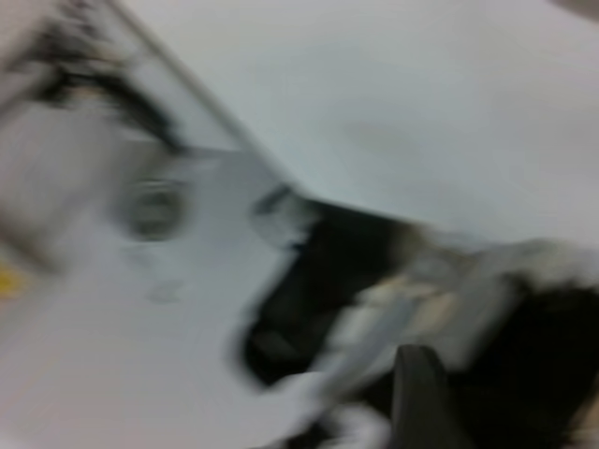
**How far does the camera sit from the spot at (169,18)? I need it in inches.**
25.5 in

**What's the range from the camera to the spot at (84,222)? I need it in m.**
2.723 m

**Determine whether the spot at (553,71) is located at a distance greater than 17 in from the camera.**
no

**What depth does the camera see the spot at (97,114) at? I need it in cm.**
264.0 cm

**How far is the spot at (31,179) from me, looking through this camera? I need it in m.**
2.620 m

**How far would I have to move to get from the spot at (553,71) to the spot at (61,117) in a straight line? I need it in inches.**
102.5 in

